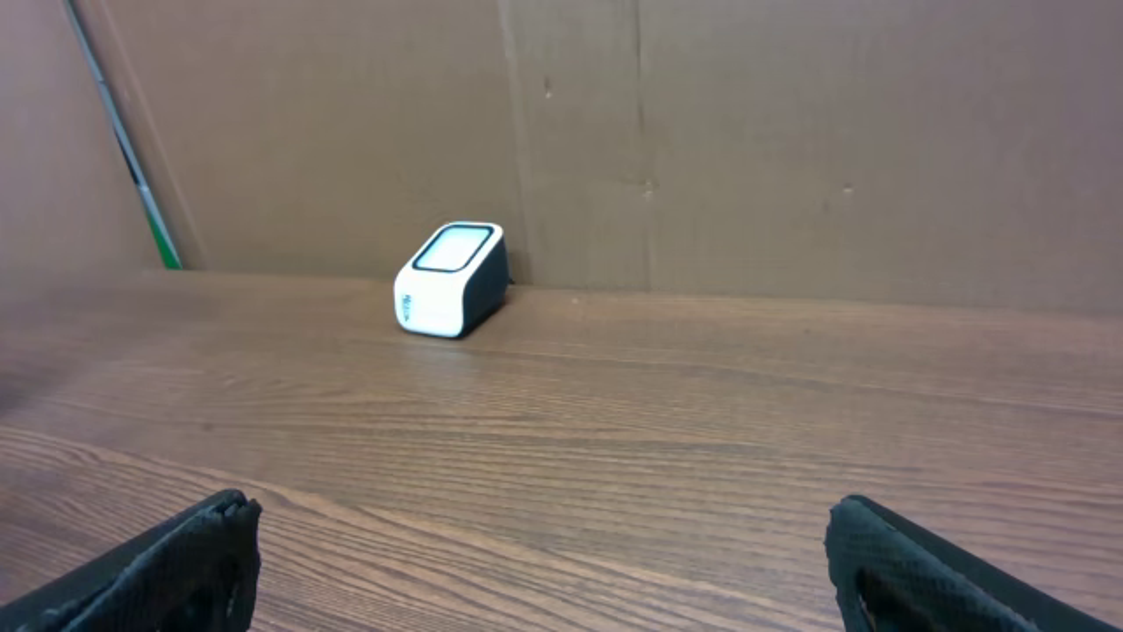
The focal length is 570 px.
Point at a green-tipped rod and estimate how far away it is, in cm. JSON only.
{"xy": [121, 143], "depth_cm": 94.5}
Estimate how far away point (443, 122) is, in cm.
66.4
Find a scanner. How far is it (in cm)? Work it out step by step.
Pixel: (453, 280)
Edge pixels: (395, 280), (511, 280)
Span in the image = 511 - 395 = 116 px
True span ≈ 12.9 cm
Distance = focal length * true span / span in the image = 570 * 12.9 / 116 = 63.4 cm
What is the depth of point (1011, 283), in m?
0.520
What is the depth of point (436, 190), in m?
0.711
